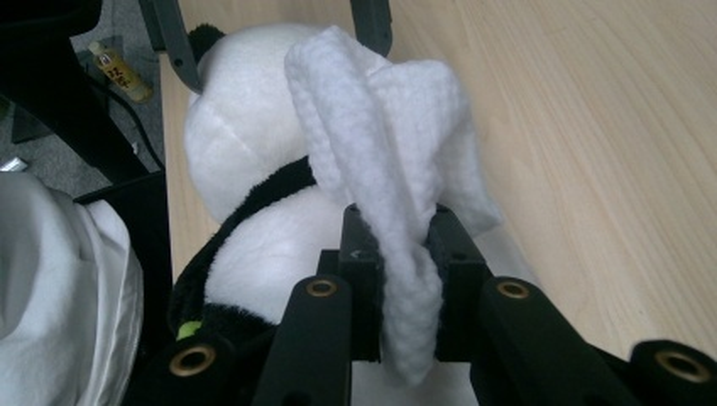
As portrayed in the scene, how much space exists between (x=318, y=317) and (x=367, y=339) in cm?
2.0

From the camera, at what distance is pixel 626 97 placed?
26.6cm

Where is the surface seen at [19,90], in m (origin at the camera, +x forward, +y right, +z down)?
(0.368, -0.341, -0.113)

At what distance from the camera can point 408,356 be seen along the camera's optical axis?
0.078m

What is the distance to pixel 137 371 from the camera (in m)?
0.315

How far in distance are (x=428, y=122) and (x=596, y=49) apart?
27.3 cm

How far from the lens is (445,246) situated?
80 millimetres

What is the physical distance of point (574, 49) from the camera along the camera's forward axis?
0.939 feet

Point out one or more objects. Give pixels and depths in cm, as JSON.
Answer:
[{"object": "folded white wipe", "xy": [389, 144], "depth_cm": 9.2}]

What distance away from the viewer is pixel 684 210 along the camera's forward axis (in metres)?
0.232

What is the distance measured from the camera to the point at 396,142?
93 millimetres

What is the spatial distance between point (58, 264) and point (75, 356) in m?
0.074

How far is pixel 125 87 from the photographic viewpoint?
109.3cm

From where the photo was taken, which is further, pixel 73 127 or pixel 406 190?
pixel 73 127

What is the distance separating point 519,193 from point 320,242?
18.8cm

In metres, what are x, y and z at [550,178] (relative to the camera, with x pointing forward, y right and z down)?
(0.249, 0.130, -0.016)

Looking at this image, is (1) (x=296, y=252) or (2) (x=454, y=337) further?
(1) (x=296, y=252)

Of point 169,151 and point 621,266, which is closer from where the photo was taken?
point 621,266
